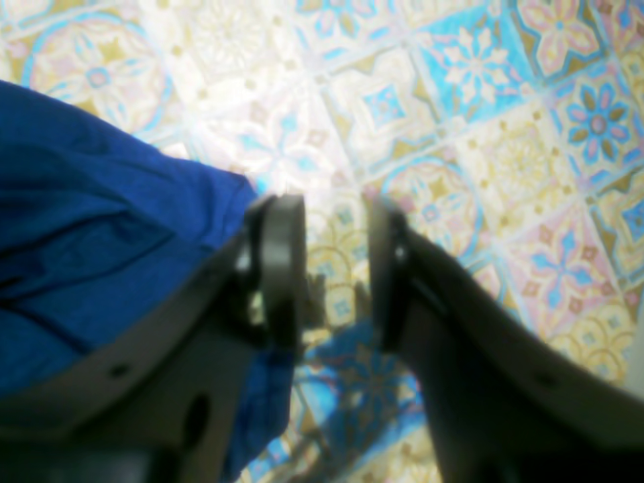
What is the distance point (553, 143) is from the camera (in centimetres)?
30.7

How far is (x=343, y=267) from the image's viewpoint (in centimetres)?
26.4

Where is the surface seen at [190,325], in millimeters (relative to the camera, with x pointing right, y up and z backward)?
(-25, -16, -69)

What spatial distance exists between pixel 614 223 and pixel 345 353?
265 mm

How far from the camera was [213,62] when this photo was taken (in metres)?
0.257

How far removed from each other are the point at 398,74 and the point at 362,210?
0.111 metres

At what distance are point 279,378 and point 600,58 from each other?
0.389m

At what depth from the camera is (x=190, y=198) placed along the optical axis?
236mm

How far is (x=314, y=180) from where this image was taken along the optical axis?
0.264 m

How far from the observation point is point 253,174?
0.842 feet

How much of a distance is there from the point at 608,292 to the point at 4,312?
17.32 inches

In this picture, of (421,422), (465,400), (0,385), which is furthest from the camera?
(421,422)

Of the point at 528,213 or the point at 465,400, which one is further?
the point at 528,213

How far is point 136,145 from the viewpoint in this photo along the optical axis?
23.8 cm

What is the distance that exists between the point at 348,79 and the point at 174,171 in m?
0.143

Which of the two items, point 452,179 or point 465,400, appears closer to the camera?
point 465,400

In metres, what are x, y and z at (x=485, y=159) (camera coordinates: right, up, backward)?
(0.132, 0.066, -0.292)

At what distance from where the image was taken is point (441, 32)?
0.961ft

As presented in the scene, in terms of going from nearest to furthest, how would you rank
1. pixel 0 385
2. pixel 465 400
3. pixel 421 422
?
pixel 465 400
pixel 0 385
pixel 421 422

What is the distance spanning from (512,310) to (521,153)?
0.423 feet

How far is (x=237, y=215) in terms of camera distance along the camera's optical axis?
0.782 feet

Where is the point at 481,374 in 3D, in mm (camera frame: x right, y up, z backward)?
(27, -22, -61)

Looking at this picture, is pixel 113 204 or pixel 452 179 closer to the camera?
pixel 113 204
